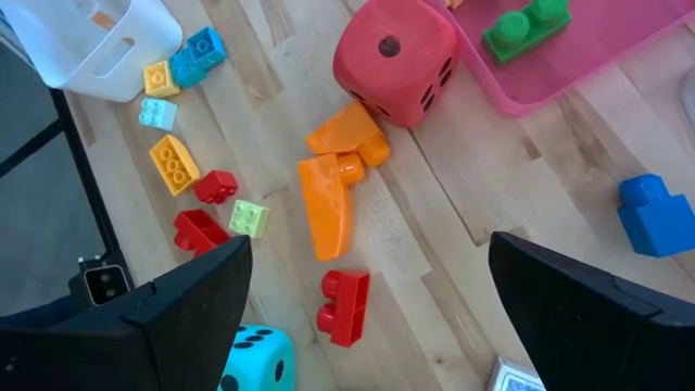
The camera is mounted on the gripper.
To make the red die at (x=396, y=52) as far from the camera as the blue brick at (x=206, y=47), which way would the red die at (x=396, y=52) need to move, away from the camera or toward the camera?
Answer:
Away from the camera.
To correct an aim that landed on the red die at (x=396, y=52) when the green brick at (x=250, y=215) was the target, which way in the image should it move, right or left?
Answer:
Left.
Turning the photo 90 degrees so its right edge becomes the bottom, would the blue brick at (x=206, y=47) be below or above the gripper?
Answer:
Above.
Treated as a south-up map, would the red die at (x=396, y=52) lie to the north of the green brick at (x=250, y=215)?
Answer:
No.
